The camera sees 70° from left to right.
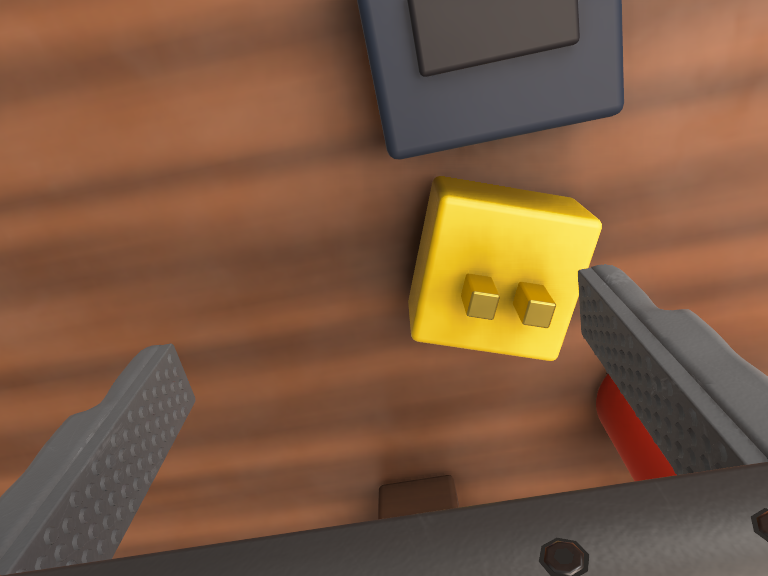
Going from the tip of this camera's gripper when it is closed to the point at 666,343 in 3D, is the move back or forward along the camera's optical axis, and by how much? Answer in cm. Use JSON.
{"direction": "back", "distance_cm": 4.7}

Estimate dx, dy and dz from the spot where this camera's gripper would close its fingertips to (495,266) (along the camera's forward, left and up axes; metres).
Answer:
(0.049, -0.043, 0.022)

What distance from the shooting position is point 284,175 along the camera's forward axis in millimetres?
223

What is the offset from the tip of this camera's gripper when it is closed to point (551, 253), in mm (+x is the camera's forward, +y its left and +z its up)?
(47, -63, 26)

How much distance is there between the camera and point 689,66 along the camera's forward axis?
20.6cm

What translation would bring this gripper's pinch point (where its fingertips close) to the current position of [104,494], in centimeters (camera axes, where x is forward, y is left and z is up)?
(-4.0, 5.5, -2.8)

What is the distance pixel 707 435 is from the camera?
0.283 ft

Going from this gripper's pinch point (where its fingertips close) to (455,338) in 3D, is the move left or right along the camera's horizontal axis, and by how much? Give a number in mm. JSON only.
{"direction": "right", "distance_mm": 30}

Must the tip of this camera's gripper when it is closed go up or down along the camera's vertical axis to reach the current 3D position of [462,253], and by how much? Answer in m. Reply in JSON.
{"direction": "up", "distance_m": 0.026}

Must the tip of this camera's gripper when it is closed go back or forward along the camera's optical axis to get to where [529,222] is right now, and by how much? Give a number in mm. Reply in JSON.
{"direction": "forward", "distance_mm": 42}

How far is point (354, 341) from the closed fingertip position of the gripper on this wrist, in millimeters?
104

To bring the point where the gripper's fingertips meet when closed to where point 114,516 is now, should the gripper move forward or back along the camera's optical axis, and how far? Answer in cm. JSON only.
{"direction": "back", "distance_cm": 3.8}

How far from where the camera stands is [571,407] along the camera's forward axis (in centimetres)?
26.9

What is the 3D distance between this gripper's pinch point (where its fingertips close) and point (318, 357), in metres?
0.11

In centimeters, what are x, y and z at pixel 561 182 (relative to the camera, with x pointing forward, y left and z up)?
(22.4, -7.3, 4.3)

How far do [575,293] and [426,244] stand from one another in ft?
0.19

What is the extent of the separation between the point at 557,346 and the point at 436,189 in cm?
7.8

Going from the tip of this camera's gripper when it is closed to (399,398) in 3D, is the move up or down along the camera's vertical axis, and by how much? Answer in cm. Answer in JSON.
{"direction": "down", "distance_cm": 4.0}

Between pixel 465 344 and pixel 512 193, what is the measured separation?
2.42 inches

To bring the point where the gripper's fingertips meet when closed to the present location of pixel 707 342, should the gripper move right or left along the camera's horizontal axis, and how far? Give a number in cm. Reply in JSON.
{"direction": "right", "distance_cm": 6.3}
